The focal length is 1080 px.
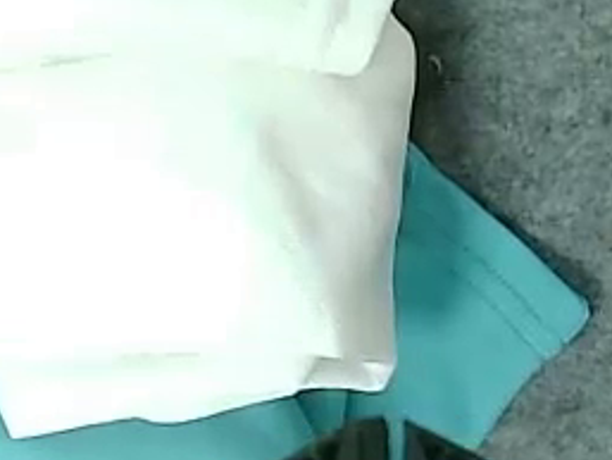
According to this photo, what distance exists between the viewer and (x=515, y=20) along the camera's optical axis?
261mm

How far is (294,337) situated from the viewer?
0.664 feet

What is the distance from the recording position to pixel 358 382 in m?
0.22

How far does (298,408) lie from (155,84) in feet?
0.27

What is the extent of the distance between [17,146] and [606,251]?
5.36 inches

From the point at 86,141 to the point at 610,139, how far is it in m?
0.12

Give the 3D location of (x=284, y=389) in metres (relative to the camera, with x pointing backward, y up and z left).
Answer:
(-0.212, -0.031, 0.004)

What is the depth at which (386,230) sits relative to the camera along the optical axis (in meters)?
0.22

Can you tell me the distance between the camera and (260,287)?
0.20 metres

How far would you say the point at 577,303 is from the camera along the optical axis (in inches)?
10.00

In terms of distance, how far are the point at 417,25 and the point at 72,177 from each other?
97 mm

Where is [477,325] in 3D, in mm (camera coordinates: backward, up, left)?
(-254, -23, -40)

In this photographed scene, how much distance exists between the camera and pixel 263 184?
0.20 m

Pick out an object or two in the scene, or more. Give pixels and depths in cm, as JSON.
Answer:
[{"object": "white shirt", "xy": [53, 101], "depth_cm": 21.3}, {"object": "teal shirt", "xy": [479, 294], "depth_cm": 25.4}]

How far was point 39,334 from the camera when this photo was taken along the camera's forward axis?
0.21 metres
